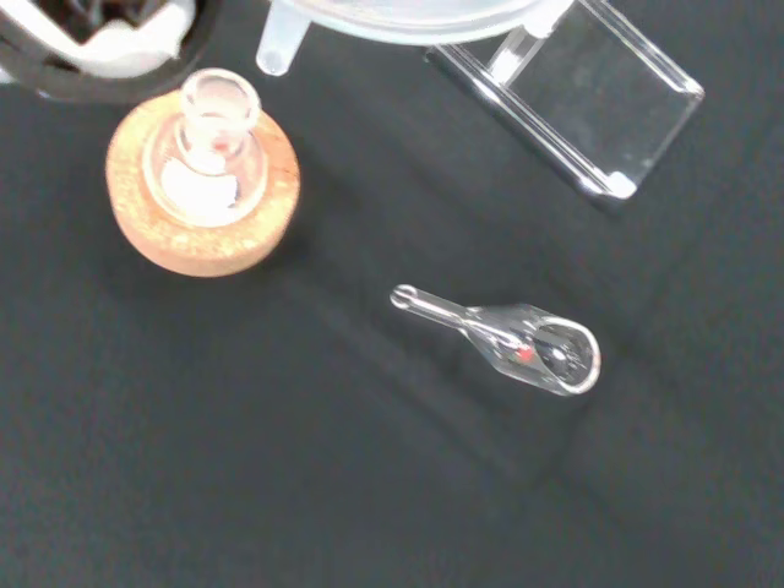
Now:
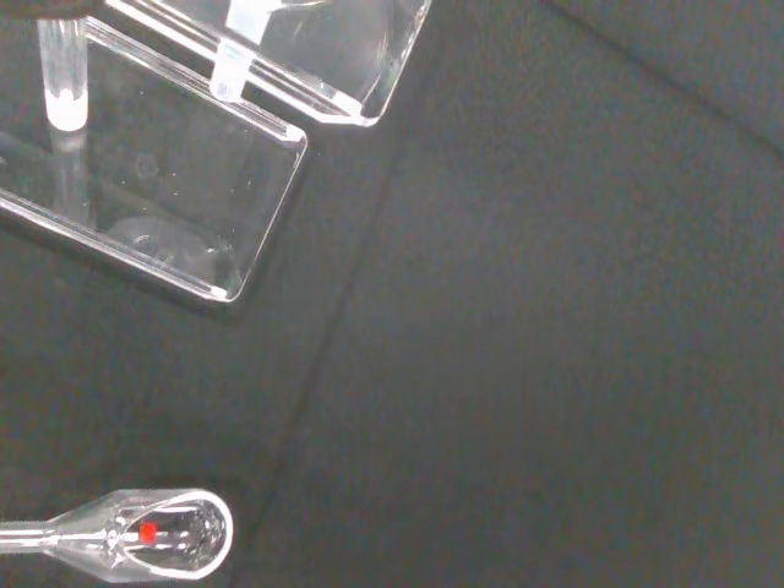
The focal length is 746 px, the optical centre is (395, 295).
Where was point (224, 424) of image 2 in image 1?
[593, 294]
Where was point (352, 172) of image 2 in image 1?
[729, 134]
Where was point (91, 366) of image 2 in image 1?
[510, 213]
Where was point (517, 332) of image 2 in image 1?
out of view
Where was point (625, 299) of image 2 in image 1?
out of view
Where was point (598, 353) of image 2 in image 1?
out of view
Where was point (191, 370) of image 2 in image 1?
[578, 243]
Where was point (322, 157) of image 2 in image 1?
[708, 115]
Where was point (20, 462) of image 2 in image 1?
[449, 264]
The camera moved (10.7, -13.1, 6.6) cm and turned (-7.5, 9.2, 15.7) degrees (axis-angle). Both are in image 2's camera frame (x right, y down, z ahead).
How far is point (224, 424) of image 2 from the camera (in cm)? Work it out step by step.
Same point in image 1: (593, 294)
Lens distortion: small
Corrected for the turn = (593, 294) rotated by (7.5, -9.2, -15.7) degrees = (451, 161)
Parallax in y = 161 − 424 = -263 px
Pixels from centre = 161 − 295 = -134 px
Depth = (focal length × move down − pixels from centre × move ahead) / parallax = (746 × (-13.1) − (-134) × 6.6) / (-263) = (-9772.6 − (-884.4)) / (-263) = -8888.2 / (-263) = 33.8 cm
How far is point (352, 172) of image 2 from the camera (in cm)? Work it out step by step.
Same point in image 1: (729, 134)
Lens distortion: small
Corrected for the turn = (729, 134) rotated by (7.5, -9.2, -15.7) degrees = (539, -28)
Parallax in y = -28 − 172 = -200 px
Pixels from centre = -28 − 295 = -323 px
Depth = (focal length × move down − pixels from centre × move ahead) / parallax = (746 × (-13.1) − (-323) × 6.6) / (-200) = (-9772.6 − (-2131.8)) / (-200) = -7640.8 / (-200) = 38.2 cm
